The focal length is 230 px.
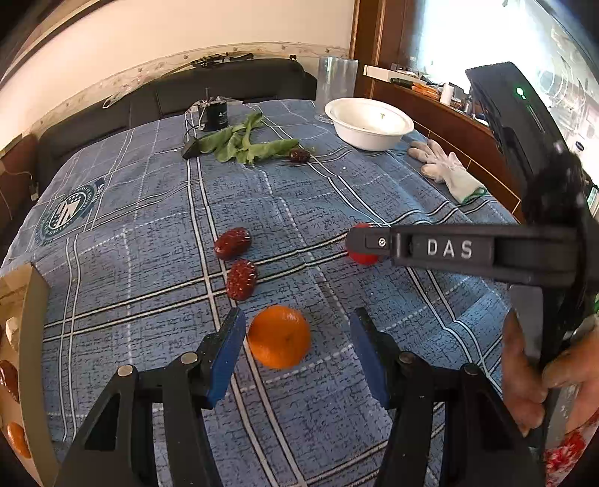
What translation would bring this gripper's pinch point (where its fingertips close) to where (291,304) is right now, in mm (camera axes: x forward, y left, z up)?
(28, 5, -1)

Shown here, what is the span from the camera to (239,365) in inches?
5.01

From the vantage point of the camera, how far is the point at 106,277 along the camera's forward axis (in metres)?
0.16

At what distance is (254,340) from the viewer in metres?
0.11

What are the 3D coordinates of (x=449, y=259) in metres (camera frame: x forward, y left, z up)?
(0.073, -0.056, -0.003)

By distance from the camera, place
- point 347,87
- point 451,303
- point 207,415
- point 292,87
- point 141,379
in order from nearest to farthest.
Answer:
point 141,379 < point 207,415 < point 451,303 < point 347,87 < point 292,87

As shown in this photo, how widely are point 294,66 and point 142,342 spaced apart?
1385 mm

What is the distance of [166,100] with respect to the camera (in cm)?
84.8

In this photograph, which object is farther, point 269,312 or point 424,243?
point 269,312

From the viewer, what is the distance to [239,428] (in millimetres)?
100

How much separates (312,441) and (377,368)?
0.07 m

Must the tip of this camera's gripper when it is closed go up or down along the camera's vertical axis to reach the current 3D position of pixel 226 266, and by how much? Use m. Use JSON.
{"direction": "up", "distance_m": 0.023}

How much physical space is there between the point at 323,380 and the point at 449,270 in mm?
96

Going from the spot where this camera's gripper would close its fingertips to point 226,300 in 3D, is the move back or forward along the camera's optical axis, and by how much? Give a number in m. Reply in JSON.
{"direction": "forward", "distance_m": 0.027}

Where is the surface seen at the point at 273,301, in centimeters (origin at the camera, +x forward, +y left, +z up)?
(16.0, 1.8, -3.5)

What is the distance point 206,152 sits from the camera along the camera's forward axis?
30.3 centimetres

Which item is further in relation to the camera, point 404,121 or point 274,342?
point 404,121

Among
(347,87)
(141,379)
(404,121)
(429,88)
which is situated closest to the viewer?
(141,379)

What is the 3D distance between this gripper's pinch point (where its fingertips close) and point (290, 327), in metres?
0.02

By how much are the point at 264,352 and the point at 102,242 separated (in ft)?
0.62

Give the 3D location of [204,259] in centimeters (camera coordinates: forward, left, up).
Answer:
(17.8, 7.7, -0.6)

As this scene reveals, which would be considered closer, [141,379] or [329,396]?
[141,379]

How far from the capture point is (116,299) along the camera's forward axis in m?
0.14

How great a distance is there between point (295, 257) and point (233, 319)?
0.09 meters

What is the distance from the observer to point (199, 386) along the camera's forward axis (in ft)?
0.21

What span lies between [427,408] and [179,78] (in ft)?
4.60

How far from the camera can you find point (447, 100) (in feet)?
1.79
